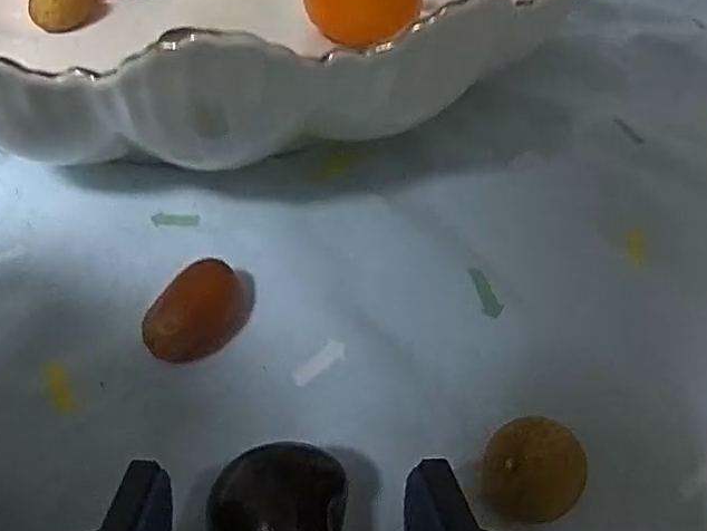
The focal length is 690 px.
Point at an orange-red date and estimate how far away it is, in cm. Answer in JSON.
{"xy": [197, 308], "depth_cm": 16.4}
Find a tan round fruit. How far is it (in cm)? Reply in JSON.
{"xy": [533, 467], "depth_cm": 12.7}
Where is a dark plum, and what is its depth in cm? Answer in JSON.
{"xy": [278, 517], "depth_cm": 11.9}
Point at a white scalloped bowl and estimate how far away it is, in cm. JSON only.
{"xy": [167, 105], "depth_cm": 14.8}
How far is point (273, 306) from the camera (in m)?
0.175
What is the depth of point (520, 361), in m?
0.160
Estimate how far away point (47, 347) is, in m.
0.168
